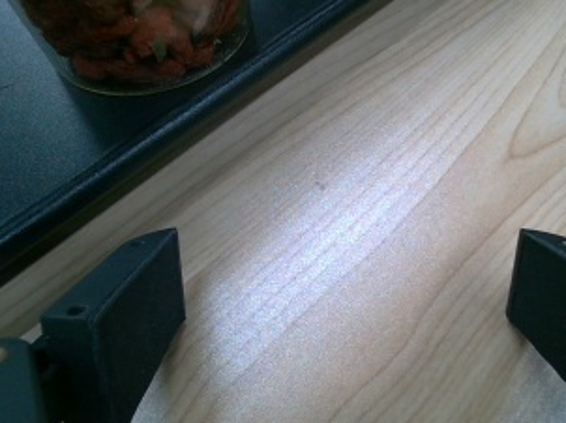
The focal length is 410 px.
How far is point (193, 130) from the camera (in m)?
0.11
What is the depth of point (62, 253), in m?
0.11
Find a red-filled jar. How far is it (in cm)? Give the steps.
Position in the image: (128, 47)
Edge pixels: (42, 47), (238, 47)
Apparent size = 238 - 42 = 196 px
True size ≈ 5.4 cm
Depth = focal length × true size / apparent size = 410 × 5.4 / 196 = 11.3 cm
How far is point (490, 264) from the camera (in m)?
0.11
